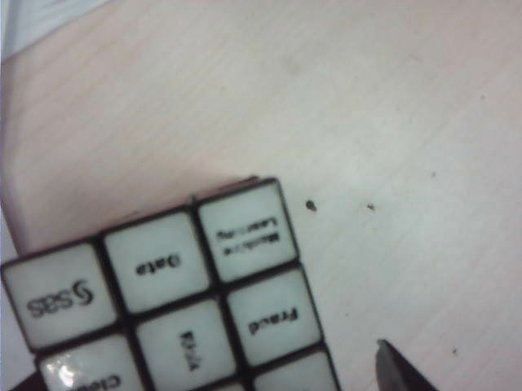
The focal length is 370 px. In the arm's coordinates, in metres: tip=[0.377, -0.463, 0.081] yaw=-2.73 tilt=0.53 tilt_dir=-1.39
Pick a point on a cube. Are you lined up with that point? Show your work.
Cube: at (272, 311)
Where the gripper would land: (231, 344)
Offset right in the picture ≈ 0.008 m
Offset up in the picture ≈ 0.013 m
Picture right, in the arm's axes = (cos(yaw), sin(yaw)) = (cos(-2.73), sin(-2.73)) = (-0.916, -0.400)
Picture up, in the arm's axes = (-sin(yaw), cos(yaw)) = (0.400, -0.916)
Move = offset right × picture right + offset up × picture up = 0.008 × (-0.916, -0.400) + 0.013 × (0.400, -0.916) = (-0.002, -0.015) m
New position = tip + move = (0.377, -0.463) + (-0.002, -0.015) = (0.375, -0.478) m
Length of the move = √((-0.002)² + (-0.015)²) = 0.015 m
Lined up (within 0.02 m)? 0.015 < 0.02, so yes
